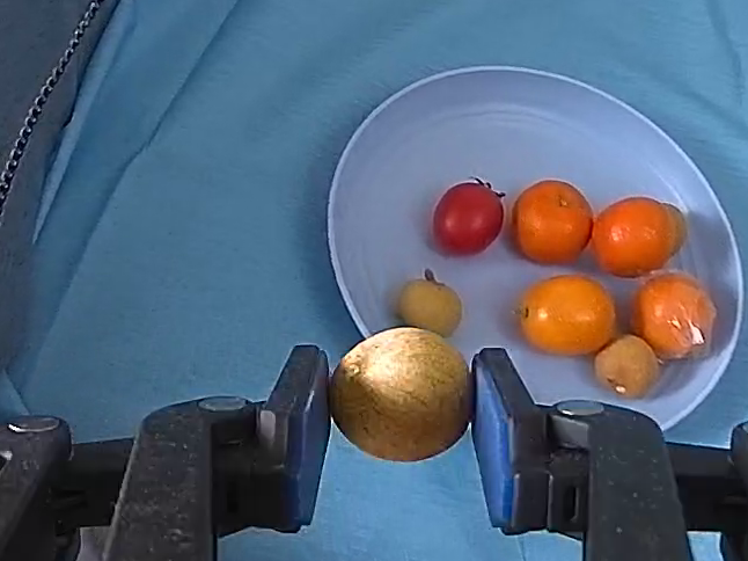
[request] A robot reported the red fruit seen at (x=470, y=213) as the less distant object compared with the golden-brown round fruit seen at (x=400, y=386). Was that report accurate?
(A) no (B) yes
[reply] (A)
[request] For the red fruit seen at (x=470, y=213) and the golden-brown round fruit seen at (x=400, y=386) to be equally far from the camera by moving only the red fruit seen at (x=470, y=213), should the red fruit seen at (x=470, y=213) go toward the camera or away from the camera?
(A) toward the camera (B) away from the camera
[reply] (A)
